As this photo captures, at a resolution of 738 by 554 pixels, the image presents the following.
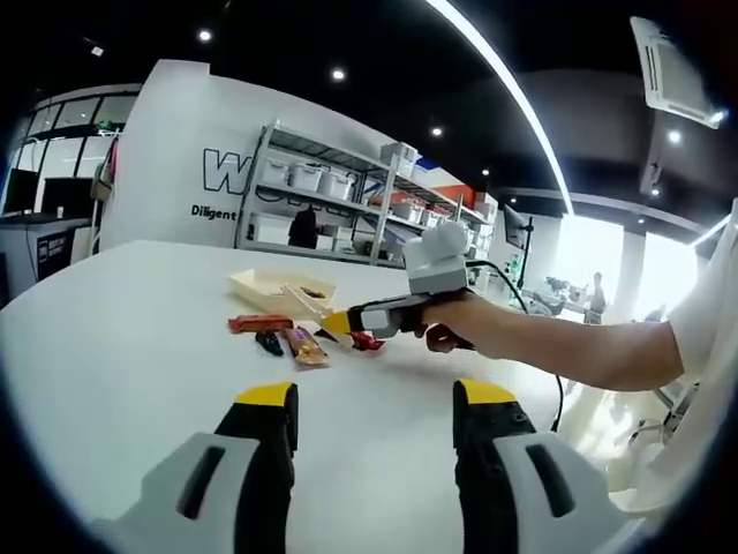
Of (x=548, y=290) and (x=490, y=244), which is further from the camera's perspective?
(x=490, y=244)

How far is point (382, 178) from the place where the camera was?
10.184 feet

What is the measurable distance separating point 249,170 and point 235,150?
0.290m

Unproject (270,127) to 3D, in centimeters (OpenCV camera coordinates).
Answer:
(-92.6, -134.3, 174.9)

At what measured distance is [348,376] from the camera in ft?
0.768

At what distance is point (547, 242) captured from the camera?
4.214m

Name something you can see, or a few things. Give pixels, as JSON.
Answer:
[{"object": "tray", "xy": [248, 281]}]

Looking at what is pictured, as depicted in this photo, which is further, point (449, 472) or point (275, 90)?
point (275, 90)

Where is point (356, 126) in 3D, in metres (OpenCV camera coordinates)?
(-0.228, -2.078, 2.903)

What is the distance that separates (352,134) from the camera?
9.479 ft

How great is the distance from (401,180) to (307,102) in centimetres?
161.0

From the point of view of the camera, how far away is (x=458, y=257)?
0.248 m

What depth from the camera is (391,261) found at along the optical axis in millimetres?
2793

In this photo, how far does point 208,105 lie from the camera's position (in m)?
1.632

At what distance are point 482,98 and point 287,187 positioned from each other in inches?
96.70

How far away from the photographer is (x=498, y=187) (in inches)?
185.42

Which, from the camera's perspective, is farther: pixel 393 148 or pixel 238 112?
pixel 393 148

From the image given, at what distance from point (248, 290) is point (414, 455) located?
32.9 cm
